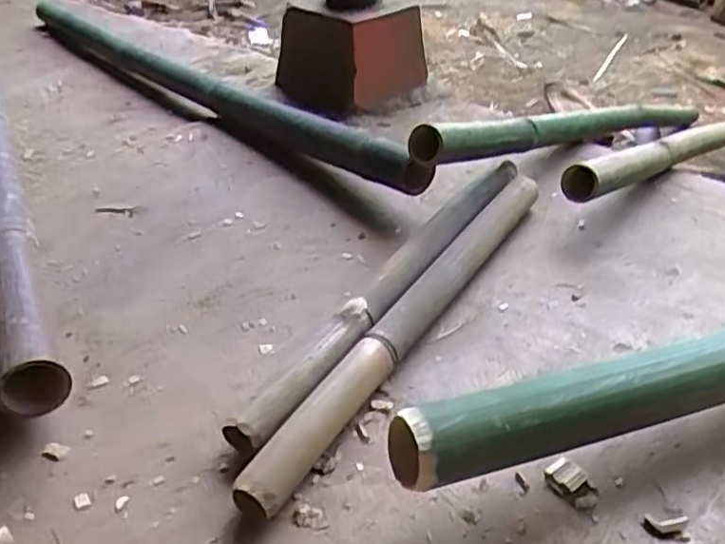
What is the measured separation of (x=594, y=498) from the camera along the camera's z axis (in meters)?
0.610

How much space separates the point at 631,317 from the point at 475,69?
92.5 cm

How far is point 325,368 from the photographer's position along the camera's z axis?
682 millimetres

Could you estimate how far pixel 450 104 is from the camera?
1147 mm

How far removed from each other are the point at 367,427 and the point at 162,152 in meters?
0.699

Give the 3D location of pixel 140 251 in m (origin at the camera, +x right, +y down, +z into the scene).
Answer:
(-0.295, -0.027, 0.917)

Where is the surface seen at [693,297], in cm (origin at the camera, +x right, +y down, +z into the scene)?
(38.7, 2.9, 80.9)

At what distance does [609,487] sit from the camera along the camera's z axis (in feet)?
2.035

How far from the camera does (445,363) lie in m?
0.738

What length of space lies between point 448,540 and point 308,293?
13.48 inches

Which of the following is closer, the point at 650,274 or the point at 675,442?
the point at 675,442

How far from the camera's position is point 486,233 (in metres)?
0.840

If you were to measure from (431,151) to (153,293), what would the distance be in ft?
1.239

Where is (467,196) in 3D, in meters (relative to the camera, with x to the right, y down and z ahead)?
(0.134, -0.097, 0.890)

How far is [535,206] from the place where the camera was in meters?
0.926

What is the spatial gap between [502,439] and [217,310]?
40.6 centimetres

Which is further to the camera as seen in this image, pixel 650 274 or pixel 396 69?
pixel 396 69

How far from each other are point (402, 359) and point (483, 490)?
165 mm

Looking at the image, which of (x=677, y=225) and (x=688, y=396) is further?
(x=677, y=225)

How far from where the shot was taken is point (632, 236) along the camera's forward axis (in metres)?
0.893

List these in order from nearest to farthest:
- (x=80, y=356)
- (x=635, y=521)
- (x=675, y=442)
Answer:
(x=635, y=521) → (x=675, y=442) → (x=80, y=356)

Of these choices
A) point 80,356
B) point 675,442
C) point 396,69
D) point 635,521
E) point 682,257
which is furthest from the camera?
point 396,69

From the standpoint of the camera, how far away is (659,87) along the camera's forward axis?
1.541m
